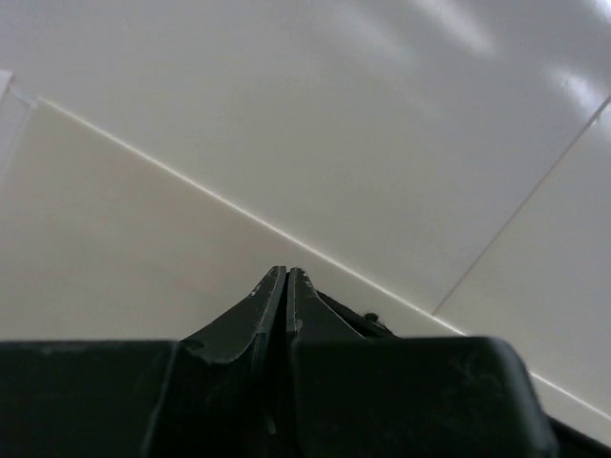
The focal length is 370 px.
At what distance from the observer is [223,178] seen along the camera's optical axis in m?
0.496

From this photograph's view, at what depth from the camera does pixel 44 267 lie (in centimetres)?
50.0

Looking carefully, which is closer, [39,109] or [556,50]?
[39,109]

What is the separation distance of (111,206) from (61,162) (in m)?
0.077

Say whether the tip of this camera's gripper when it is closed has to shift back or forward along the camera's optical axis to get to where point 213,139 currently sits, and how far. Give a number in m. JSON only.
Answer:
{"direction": "forward", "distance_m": 0.328}

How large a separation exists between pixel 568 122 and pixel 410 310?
1.166ft

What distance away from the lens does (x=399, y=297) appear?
59.2 cm

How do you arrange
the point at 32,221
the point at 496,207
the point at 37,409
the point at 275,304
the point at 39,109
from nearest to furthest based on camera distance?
the point at 37,409, the point at 275,304, the point at 39,109, the point at 32,221, the point at 496,207

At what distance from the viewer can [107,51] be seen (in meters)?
0.425

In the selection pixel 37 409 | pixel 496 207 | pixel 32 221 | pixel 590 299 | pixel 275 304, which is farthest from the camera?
pixel 590 299

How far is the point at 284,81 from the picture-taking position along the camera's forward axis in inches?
18.37

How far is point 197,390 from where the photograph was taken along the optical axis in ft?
0.133

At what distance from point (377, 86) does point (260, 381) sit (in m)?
0.482

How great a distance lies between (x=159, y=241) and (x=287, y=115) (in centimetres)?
24.2

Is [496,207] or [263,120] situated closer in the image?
[263,120]

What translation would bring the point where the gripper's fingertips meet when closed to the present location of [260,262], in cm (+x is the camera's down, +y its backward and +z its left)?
(2.4, -38.8, 5.0)

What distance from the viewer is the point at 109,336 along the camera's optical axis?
1.798 feet

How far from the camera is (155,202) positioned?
0.490m

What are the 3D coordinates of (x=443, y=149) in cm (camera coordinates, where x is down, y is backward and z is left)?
(-12.0, -52.1, -20.4)

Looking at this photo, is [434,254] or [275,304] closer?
[275,304]

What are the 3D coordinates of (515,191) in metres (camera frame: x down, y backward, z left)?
(-0.064, -0.550, -0.323)

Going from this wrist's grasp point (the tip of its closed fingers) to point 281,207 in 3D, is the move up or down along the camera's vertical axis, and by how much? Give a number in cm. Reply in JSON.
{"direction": "up", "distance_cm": 5.4}

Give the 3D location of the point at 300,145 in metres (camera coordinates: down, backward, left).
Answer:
(-0.119, -0.497, -0.002)

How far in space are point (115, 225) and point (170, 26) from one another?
25.7 centimetres

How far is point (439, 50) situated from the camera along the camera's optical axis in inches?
18.76

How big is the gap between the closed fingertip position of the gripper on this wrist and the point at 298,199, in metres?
0.377

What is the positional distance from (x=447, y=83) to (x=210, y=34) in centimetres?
30.9
